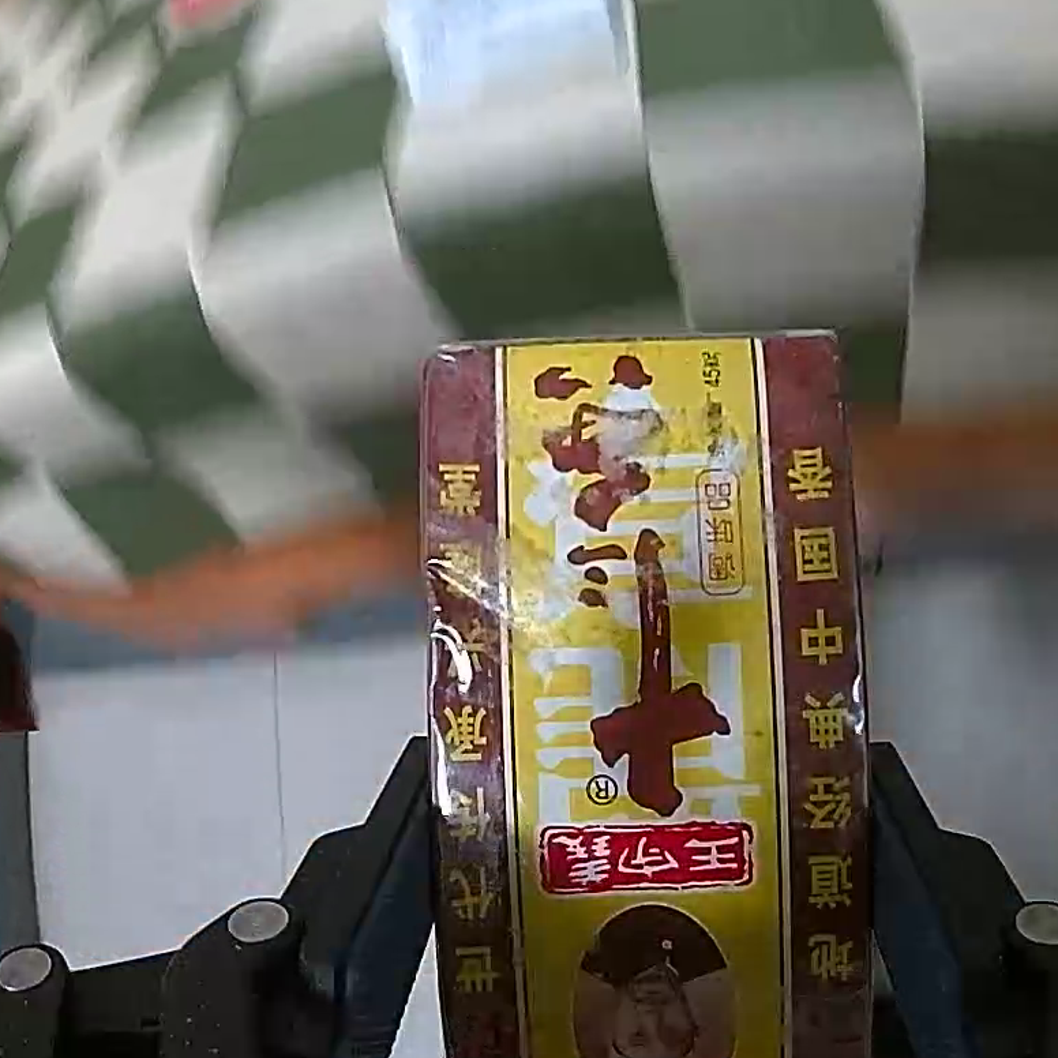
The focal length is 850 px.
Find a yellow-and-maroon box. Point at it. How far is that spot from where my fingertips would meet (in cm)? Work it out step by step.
Where the fingertips would meet: at (661, 774), depth ≈ 12.9 cm
Yellow-and-maroon box: at (637, 518), depth ≈ 11.0 cm
Ahead = object depth - fingertip depth = 11.0 - 12.9 = -1.9 cm
Right of the fingertips ≈ -0.3 cm
Down from the fingertips ≈ -3.9 cm
Distance = sqrt(ahead^2 + right^2 + down^2) = sqrt((-1.9)^2 + (-0.3)^2 + (-3.9)^2) = 4.3 cm
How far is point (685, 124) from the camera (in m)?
0.206
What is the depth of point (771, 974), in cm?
9.9
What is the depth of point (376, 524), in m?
0.376
